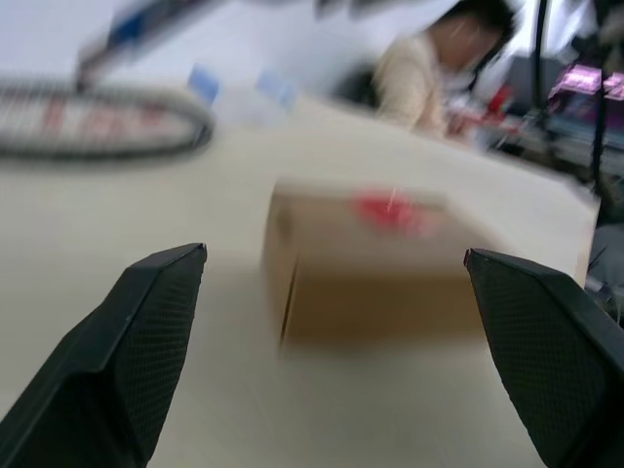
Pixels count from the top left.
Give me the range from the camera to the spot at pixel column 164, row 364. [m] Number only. 0.073
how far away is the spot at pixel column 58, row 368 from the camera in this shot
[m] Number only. 0.055
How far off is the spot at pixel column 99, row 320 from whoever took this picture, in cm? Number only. 6.2
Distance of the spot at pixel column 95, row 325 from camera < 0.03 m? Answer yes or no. No
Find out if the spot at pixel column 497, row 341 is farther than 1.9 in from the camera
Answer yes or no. Yes
